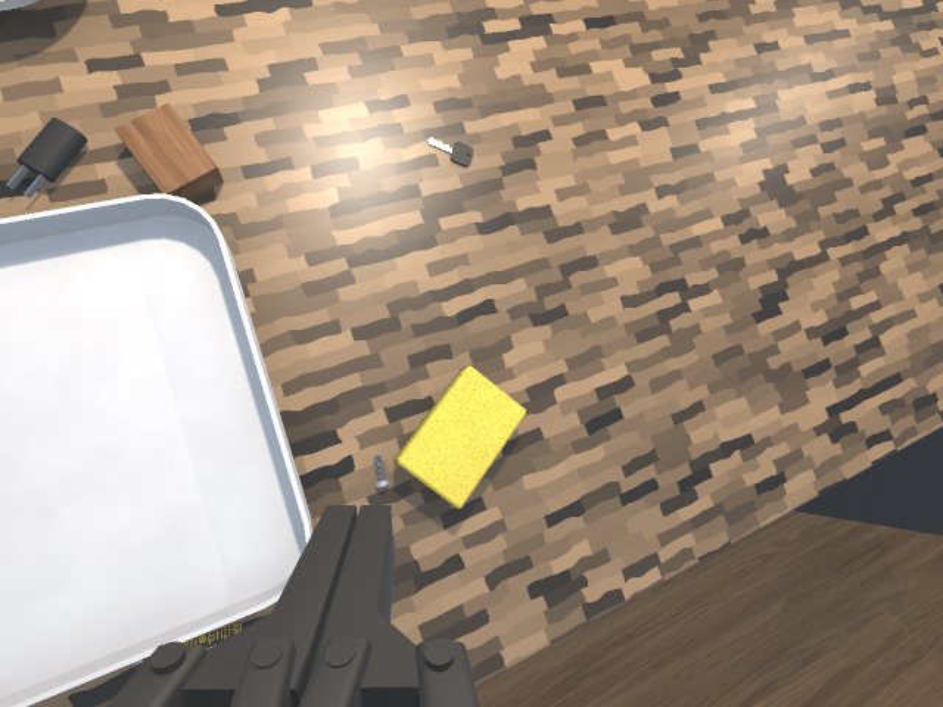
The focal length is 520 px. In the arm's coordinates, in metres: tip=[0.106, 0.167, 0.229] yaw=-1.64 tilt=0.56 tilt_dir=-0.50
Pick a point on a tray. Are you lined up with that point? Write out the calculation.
Tray: pixel (131, 444)
Where the gripper would land: (338, 463)
Error right in the image ≈ -0.149 m
Error up in the image ≈ 0.017 m
Image right, in the arm's axes = (cos(yaw), sin(yaw)) = (cos(-1.64), sin(-1.64)) = (-0.069, -0.998)
Image up, in the arm's axes = (-sin(yaw), cos(yaw)) = (0.998, -0.069)
Move = error right · image right + error up · image up = -0.149 · (-0.069, -0.998) + 0.017 · (0.998, -0.069) = (0.027, 0.148) m
Goal = tip + move = (0.106, 0.167) + (0.027, 0.148) = (0.133, 0.315) m
Length of the move = √(0.027² + 0.148²) = 0.150 m
Lined up (within 0.02 m)? 0.150 ≥ 0.02, so no
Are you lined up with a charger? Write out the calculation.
Charger: pixel (49, 155)
Where the gripper would land: (338, 463)
Error right in the image ≈ -0.215 m
Error up in the image ≈ 0.229 m
Image right, in the arm's axes = (cos(yaw), sin(yaw)) = (cos(-1.64), sin(-1.64)) = (-0.069, -0.998)
Image up, in the arm's axes = (-sin(yaw), cos(yaw)) = (0.998, -0.069)
Move = error right · image right + error up · image up = -0.215 · (-0.069, -0.998) + 0.229 · (0.998, -0.069) = (0.243, 0.199) m
Goal = tip + move = (0.106, 0.167) + (0.243, 0.199) = (0.349, 0.366) m
Length of the move = √(0.243² + 0.199²) = 0.314 m
Lined up (within 0.02 m)? 0.314 ≥ 0.02, so no
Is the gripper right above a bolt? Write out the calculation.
Bolt: pixel (380, 472)
Where the gripper would land: (338, 463)
Error right in the image ≈ 0.034 m
Error up in the image ≈ -0.008 m
Image right, in the arm's axes = (cos(yaw), sin(yaw)) = (cos(-1.64), sin(-1.64)) = (-0.069, -0.998)
Image up, in the arm's axes = (-sin(yaw), cos(yaw)) = (0.998, -0.069)
Move = error right · image right + error up · image up = 0.034 · (-0.069, -0.998) + (-0.008) · (0.998, -0.069) = (-0.010, -0.033) m
Goal = tip + move = (0.106, 0.167) + (-0.010, -0.033) = (0.096, 0.134) m
Length of the move = √((-0.010)² + (-0.033)²) = 0.034 m
Lined up (within 0.02 m)? 0.034 ≥ 0.02, so no
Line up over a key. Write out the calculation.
Key: pixel (456, 152)
Where the gripper would land: (338, 463)
Error right in the image ≈ 0.097 m
Error up in the image ≈ 0.285 m
Image right, in the arm's axes = (cos(yaw), sin(yaw)) = (cos(-1.64), sin(-1.64)) = (-0.069, -0.998)
Image up, in the arm's axes = (-sin(yaw), cos(yaw)) = (0.998, -0.069)
Move = error right · image right + error up · image up = 0.097 · (-0.069, -0.998) + 0.285 · (0.998, -0.069) = (0.278, -0.116) m
Goal = tip + move = (0.106, 0.167) + (0.278, -0.116) = (0.384, 0.051) m
Length of the move = √(0.278² + (-0.116)²) = 0.301 m
Lined up already (within 0.02 m)? 0.301 ≥ 0.02, so no
